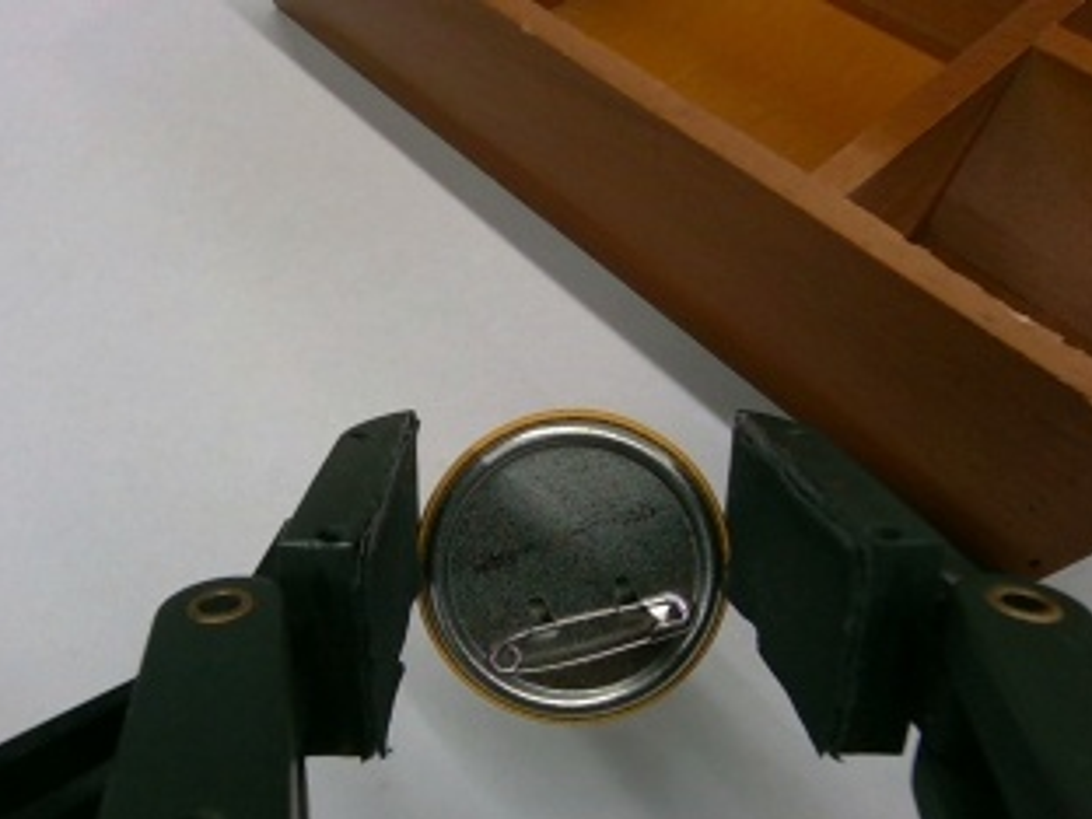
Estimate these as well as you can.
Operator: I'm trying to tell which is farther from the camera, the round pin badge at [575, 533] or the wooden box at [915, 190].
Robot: The wooden box
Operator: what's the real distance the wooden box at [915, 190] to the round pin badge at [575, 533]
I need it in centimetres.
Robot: Approximately 10.8cm
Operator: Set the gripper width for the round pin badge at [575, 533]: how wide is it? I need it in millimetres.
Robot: Approximately 36mm
